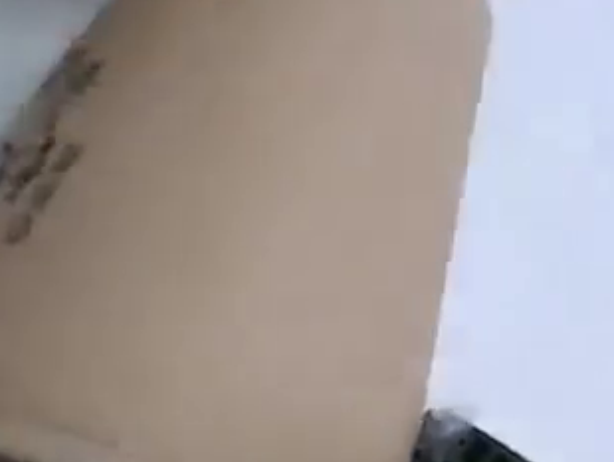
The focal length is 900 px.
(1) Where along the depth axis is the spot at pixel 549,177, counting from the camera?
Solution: 0.188 m.
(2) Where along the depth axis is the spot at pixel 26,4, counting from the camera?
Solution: 0.165 m.
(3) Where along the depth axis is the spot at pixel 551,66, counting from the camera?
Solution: 0.193 m.
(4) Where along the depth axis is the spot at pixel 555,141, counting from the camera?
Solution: 0.190 m.
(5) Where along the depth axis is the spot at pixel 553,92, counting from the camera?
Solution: 0.192 m.
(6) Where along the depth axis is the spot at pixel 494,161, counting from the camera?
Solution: 0.185 m.
